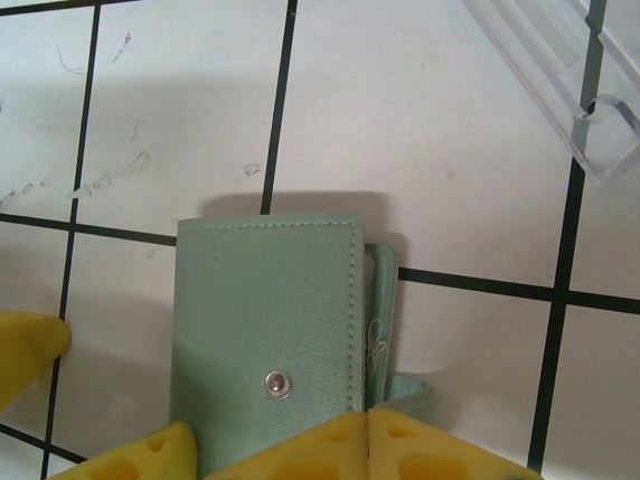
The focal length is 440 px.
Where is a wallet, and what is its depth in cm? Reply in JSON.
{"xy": [284, 297], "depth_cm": 13.2}
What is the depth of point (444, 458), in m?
0.070
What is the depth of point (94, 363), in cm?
18.9
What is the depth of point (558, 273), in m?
0.123
